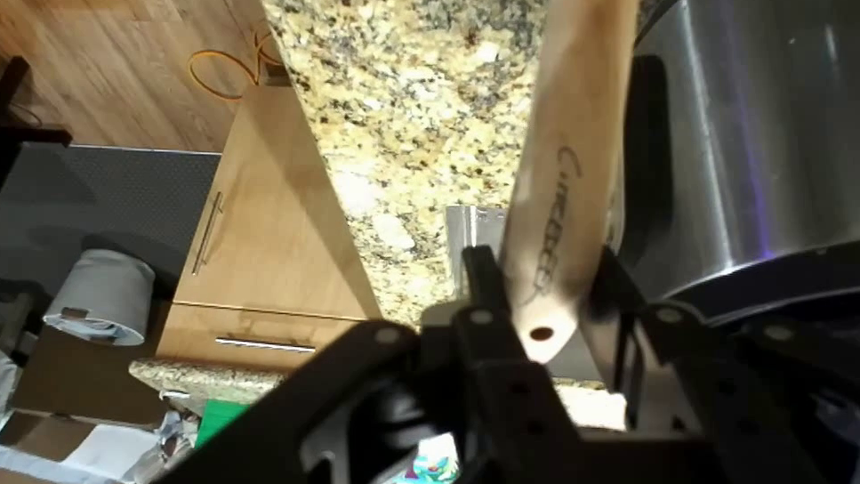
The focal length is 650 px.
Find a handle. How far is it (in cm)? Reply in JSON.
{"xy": [557, 227], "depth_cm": 14.6}
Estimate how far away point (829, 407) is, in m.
0.11
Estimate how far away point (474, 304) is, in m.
0.14
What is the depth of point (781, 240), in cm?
20.1
